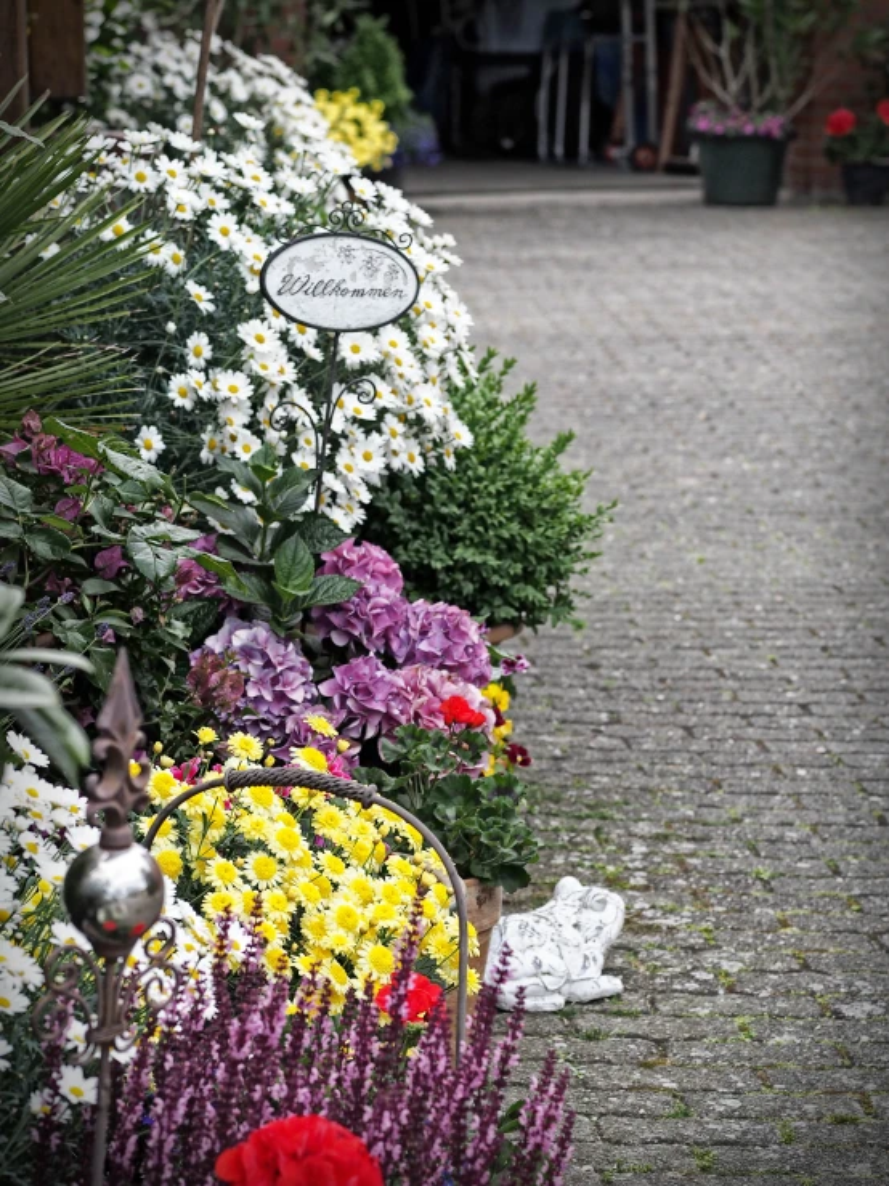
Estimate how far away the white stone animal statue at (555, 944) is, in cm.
350.6
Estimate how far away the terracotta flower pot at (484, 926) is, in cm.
323.6
